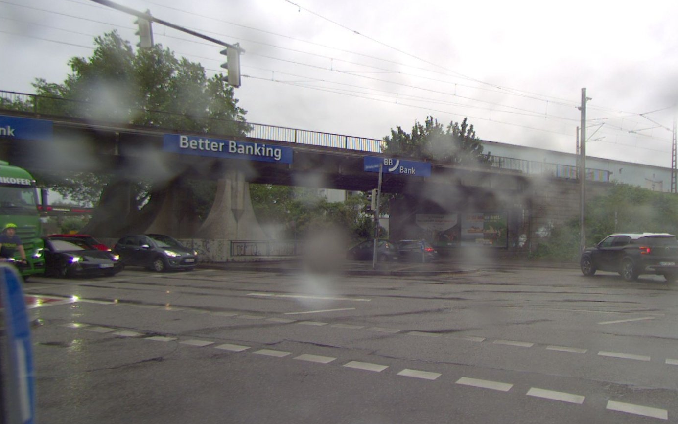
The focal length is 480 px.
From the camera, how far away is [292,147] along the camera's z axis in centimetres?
2801

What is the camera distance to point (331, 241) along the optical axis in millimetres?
46356

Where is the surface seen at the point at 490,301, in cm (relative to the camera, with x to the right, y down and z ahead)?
(341, 194, 1049)

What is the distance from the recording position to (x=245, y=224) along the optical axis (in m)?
28.1

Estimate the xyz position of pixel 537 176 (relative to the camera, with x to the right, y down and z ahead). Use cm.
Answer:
(1541, -261, 3628)

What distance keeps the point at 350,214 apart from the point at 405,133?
46.7ft

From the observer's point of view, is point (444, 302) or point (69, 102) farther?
point (69, 102)

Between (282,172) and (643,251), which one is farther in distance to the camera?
(282,172)

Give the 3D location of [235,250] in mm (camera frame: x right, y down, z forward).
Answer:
(-4830, 1775, 23207)

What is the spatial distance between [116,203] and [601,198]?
116ft

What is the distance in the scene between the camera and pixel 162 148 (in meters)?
25.2

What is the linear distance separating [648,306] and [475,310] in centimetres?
393

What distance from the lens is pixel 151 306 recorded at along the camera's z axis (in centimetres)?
1048

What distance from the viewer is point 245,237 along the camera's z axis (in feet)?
90.9

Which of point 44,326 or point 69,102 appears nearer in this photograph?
point 44,326

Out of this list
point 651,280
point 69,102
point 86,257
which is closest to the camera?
point 651,280

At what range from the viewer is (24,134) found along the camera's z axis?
22.7 meters

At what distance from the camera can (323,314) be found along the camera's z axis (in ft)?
30.1

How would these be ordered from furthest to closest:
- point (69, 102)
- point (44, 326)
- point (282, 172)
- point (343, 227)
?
point (69, 102) → point (343, 227) → point (282, 172) → point (44, 326)

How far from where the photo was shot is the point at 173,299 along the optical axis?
11.4 meters

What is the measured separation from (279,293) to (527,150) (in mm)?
67565

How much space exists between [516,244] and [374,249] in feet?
65.6

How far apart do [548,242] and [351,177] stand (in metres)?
15.9
